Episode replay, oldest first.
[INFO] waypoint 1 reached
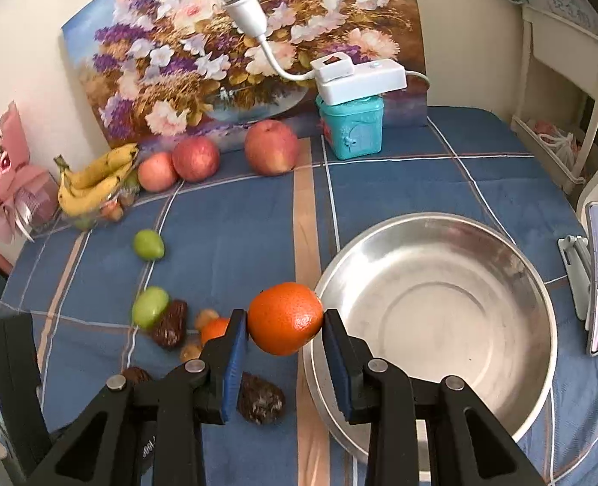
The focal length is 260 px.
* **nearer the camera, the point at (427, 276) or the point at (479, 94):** point at (427, 276)
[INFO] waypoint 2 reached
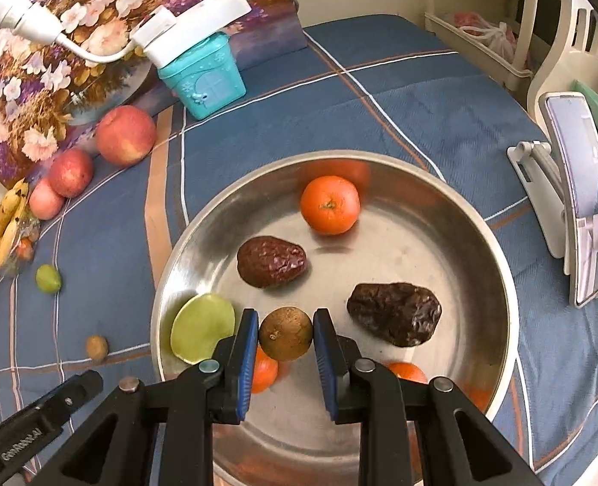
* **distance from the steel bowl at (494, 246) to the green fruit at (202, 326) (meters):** 0.19
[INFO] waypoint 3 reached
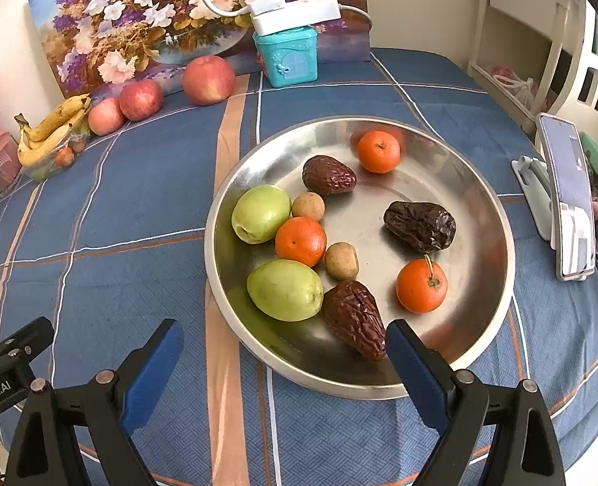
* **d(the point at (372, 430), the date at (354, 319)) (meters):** 0.08
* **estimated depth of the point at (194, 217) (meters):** 0.23
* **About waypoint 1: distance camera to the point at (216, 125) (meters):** 0.40
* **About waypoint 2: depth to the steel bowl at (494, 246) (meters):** 0.13
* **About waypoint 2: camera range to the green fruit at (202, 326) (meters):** 0.15
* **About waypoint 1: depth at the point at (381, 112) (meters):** 0.31
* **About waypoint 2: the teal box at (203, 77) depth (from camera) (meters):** 0.23
